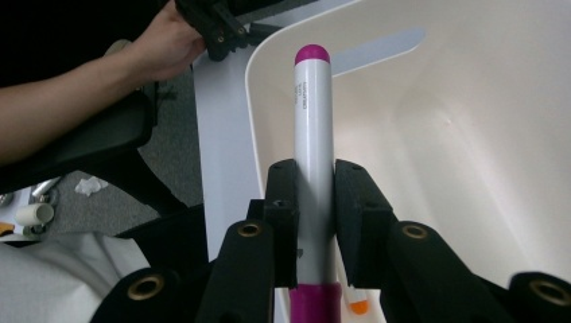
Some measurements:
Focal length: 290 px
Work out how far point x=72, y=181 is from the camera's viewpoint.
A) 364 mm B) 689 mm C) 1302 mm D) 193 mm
C
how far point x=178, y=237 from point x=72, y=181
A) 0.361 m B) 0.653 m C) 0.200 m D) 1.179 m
D
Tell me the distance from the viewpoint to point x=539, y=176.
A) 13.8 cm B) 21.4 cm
B
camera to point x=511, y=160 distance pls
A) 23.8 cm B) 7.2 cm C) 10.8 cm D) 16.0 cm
A
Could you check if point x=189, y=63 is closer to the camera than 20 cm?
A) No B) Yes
A
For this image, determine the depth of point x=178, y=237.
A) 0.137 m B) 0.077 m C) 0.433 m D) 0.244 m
C
